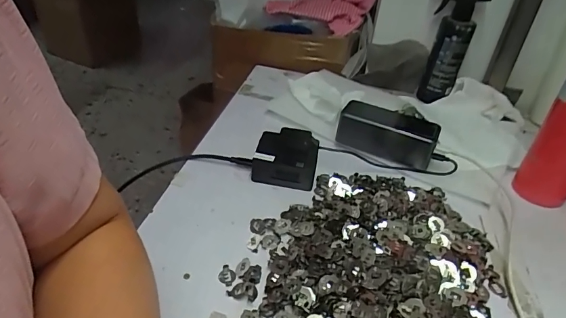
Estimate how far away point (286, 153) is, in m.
0.483
